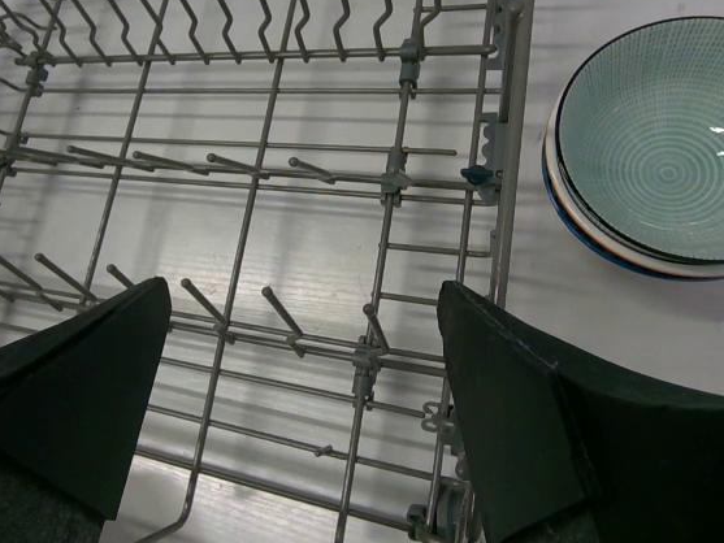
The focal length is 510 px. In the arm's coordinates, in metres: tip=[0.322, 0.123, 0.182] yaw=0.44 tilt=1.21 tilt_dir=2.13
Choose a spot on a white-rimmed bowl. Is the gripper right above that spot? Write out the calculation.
White-rimmed bowl: pixel (568, 208)
Where the gripper would land: (388, 339)
Gap right in the image ≈ 0.092 m
Gap up in the image ≈ 0.053 m
Image right, in the arm's axes = (cos(yaw), sin(yaw)) = (cos(0.44), sin(0.44)) = (0.905, 0.426)
Image up, in the arm's axes = (-sin(yaw), cos(yaw)) = (-0.426, 0.905)
Move = gap right × image right + gap up × image up = 0.092 × (0.905, 0.426) + 0.053 × (-0.426, 0.905) = (0.061, 0.087) m
New position = tip + move = (0.322, 0.123) + (0.061, 0.087) = (0.383, 0.210) m
Length of the move = √(0.061² + 0.087²) = 0.106 m
Lined up (within 0.02 m)? 0.106 ≥ 0.02, so no
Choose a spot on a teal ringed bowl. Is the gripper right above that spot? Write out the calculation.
Teal ringed bowl: pixel (653, 134)
Where the gripper would land: (388, 339)
Gap right in the image ≈ 0.140 m
Gap up in the image ≈ 0.096 m
Image right, in the arm's axes = (cos(yaw), sin(yaw)) = (cos(0.44), sin(0.44)) = (0.905, 0.426)
Image up, in the arm's axes = (-sin(yaw), cos(yaw)) = (-0.426, 0.905)
Move = gap right × image right + gap up × image up = 0.140 × (0.905, 0.426) + 0.096 × (-0.426, 0.905) = (0.086, 0.147) m
New position = tip + move = (0.322, 0.123) + (0.086, 0.147) = (0.408, 0.270) m
Length of the move = √(0.086² + 0.147²) = 0.170 m
Lined up (within 0.02 m)? 0.170 ≥ 0.02, so no
